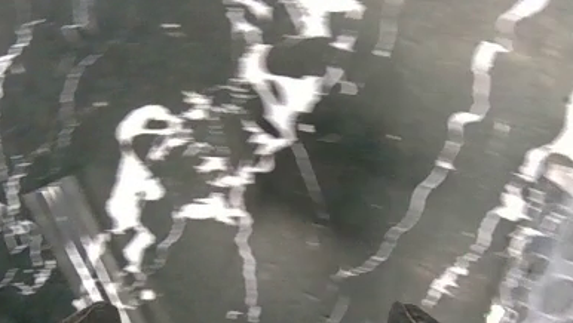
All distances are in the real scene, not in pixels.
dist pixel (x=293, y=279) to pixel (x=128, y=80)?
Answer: Roughly 95 mm
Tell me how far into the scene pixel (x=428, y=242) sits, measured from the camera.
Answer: Roughly 235 mm
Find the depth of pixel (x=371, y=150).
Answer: Roughly 231 mm
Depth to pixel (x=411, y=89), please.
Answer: Roughly 226 mm
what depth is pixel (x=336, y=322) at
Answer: Roughly 244 mm
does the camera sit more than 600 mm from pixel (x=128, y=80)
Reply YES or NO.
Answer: NO
